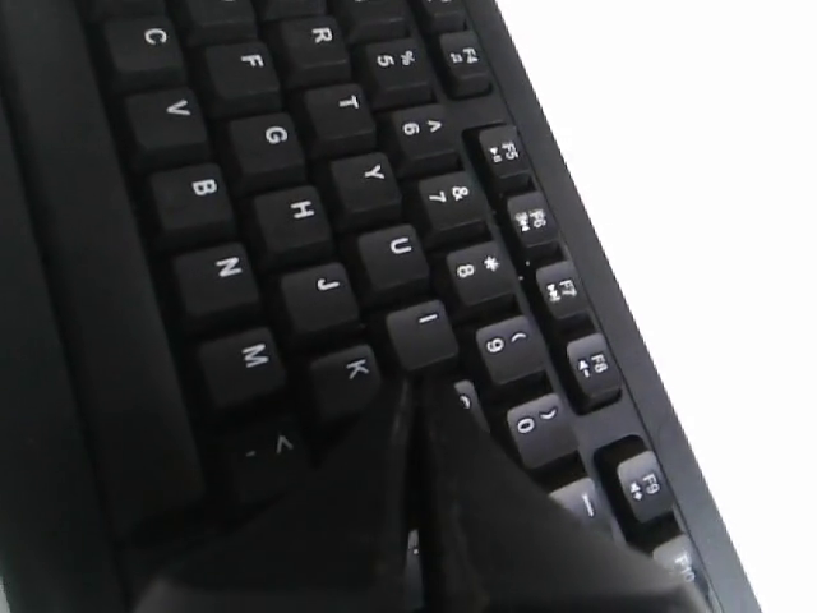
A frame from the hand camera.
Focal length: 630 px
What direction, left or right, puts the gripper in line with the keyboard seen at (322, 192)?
Left.
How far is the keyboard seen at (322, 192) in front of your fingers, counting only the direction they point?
4.3 cm.
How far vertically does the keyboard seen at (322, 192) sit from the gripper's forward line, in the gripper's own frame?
Up: 4.2 cm.
